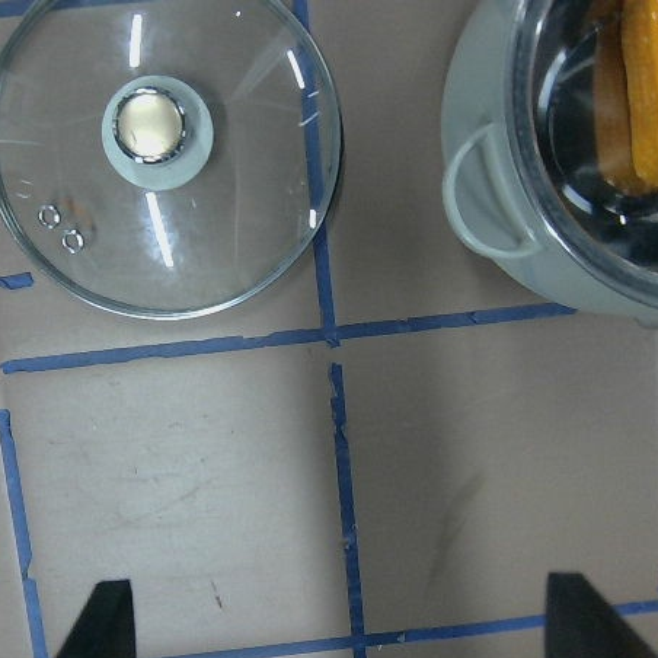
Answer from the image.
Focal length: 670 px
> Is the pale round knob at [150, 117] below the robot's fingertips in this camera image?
No.
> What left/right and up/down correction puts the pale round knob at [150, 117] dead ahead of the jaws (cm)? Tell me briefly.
Move the gripper 9.0cm to the left and 17.0cm up.
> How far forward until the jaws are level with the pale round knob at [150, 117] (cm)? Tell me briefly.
Looks like 25.8cm.
